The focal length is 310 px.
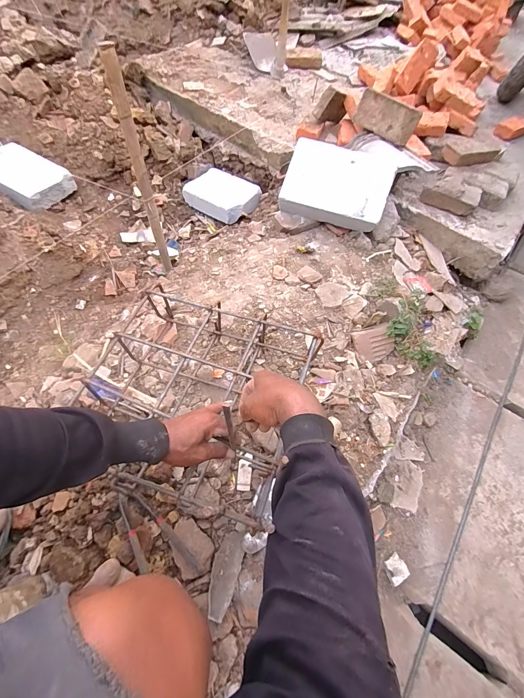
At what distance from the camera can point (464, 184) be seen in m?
1.083

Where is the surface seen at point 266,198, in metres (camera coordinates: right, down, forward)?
(0.020, -0.635, 1.310)

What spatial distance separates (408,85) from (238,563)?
181.9cm

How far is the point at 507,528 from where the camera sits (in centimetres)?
77.3

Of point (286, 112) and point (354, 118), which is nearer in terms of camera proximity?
point (354, 118)

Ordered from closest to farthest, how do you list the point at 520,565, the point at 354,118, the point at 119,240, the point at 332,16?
1. the point at 520,565
2. the point at 354,118
3. the point at 119,240
4. the point at 332,16

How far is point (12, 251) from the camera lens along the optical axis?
1.016 m

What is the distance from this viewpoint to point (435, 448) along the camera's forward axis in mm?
884

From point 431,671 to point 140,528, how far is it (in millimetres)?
658

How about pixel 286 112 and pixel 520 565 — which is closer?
pixel 520 565

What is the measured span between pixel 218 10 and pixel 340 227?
5.721 feet

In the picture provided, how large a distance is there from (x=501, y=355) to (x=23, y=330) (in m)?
1.600

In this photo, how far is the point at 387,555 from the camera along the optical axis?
720 millimetres

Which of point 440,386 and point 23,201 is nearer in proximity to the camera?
point 440,386

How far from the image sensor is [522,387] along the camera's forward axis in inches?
39.09

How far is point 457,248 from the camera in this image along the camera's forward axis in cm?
107.0

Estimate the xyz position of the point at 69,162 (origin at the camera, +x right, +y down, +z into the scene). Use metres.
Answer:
(-0.821, -0.795, 1.322)

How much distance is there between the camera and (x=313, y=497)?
27.5 cm

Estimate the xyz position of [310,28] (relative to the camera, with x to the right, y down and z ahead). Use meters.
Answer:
(0.286, -1.889, 1.827)

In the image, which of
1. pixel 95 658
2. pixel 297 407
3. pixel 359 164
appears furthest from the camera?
pixel 359 164

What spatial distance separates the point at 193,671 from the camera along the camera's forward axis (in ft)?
0.625

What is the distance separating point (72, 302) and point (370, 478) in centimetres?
109.9

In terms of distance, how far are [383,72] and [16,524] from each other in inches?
82.60
